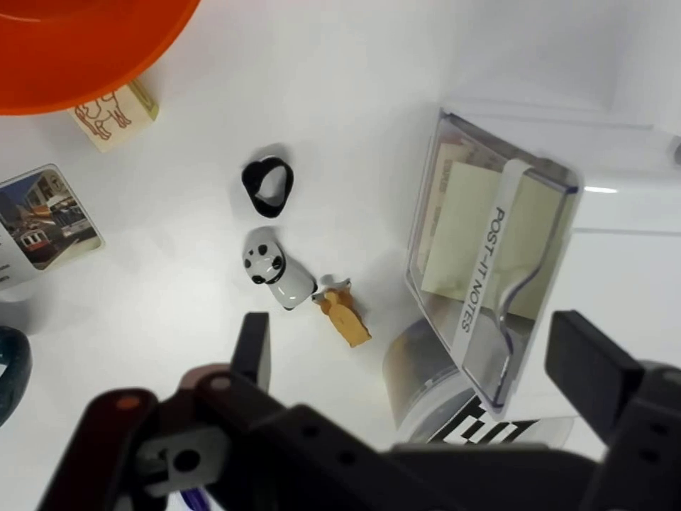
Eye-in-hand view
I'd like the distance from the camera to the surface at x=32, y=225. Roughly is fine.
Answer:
Around 11 inches.
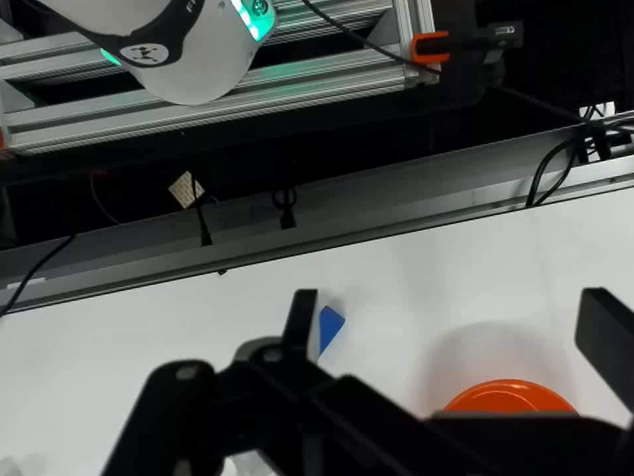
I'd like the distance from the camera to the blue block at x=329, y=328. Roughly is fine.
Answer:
Around 22 inches.
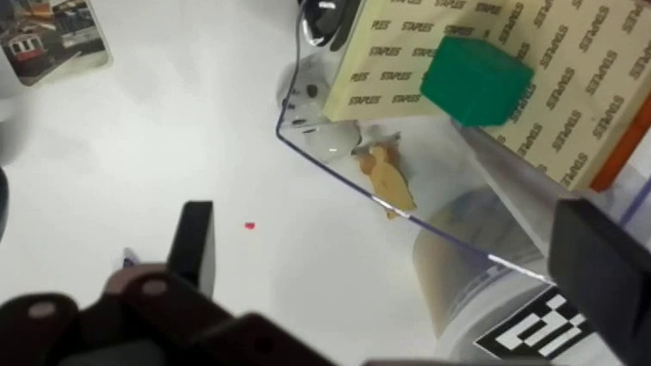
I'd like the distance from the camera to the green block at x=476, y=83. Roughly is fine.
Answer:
Around 11 inches.
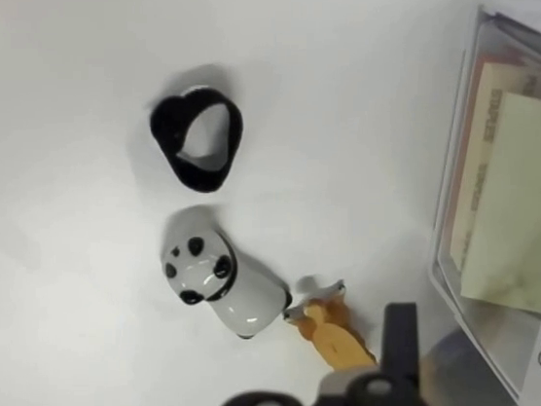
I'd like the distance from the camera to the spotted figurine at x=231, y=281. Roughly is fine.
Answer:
Around 10 inches.
